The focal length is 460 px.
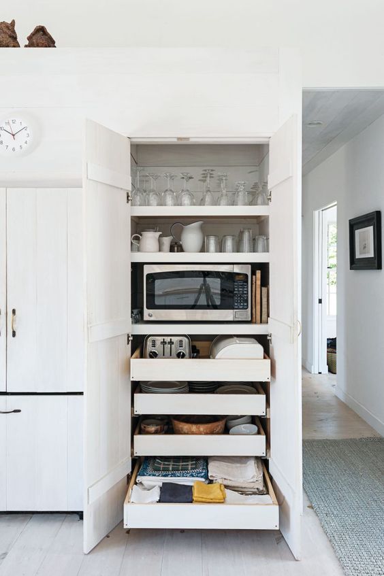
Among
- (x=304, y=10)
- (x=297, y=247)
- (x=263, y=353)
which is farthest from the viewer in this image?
(x=304, y=10)

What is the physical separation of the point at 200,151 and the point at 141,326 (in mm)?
1180

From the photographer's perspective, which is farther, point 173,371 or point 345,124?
point 345,124

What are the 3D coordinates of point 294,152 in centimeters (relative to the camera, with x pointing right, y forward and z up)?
(44, 198, 58)

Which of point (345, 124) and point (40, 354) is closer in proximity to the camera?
point (40, 354)

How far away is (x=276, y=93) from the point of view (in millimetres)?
2330

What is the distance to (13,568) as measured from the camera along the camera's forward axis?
6.29 feet

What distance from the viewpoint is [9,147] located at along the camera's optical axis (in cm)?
232

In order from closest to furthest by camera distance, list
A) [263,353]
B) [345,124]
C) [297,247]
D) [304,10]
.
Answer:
[297,247]
[263,353]
[304,10]
[345,124]

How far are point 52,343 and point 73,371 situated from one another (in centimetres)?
17

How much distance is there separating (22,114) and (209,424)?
6.00 feet

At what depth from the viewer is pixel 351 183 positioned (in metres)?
4.18

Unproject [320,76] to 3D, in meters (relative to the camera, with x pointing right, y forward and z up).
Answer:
(0.80, 2.90, 1.33)

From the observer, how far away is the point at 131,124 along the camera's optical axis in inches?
92.1

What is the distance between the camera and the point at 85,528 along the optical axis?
79.0 inches

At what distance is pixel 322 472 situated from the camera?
2865 millimetres

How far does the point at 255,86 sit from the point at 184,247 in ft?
2.93

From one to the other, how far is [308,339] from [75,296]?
3927 millimetres

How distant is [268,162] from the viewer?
252 centimetres

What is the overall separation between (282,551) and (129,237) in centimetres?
162

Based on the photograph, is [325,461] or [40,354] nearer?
[40,354]

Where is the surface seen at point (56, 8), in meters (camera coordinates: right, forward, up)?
(-0.83, 2.85, 1.72)

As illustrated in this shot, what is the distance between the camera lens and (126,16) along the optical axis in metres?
2.85
